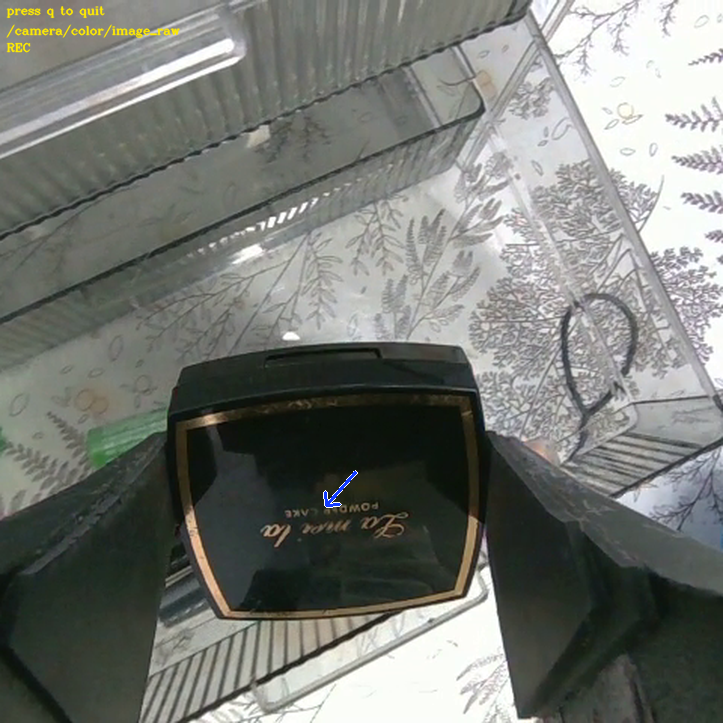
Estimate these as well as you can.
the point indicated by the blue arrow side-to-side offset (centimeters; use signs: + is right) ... -0.3
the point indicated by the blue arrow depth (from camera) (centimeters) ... 13.5
